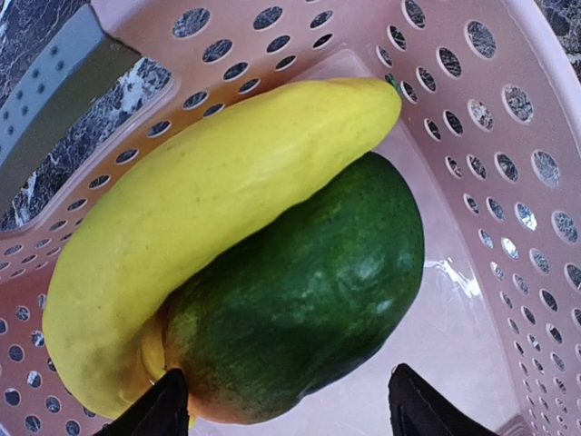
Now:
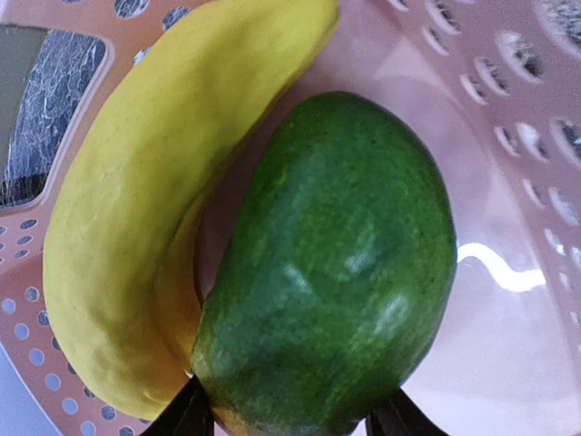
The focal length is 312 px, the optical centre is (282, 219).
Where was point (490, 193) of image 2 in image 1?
[447, 234]
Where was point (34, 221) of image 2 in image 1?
[18, 247]
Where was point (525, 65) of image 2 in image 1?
[509, 174]
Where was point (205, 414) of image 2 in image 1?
on the gripper
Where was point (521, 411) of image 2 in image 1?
[467, 396]
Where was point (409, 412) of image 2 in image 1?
on the gripper
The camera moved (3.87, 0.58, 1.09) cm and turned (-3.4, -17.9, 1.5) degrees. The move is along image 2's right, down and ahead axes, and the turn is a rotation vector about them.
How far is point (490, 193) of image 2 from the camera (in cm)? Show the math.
In image 1: (447, 234)
Lens distortion: too large to triangulate
Depth ≈ 8.1 cm
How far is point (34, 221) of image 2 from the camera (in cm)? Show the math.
In image 1: (18, 247)
Lens distortion: too large to triangulate
Depth ≈ 10.4 cm
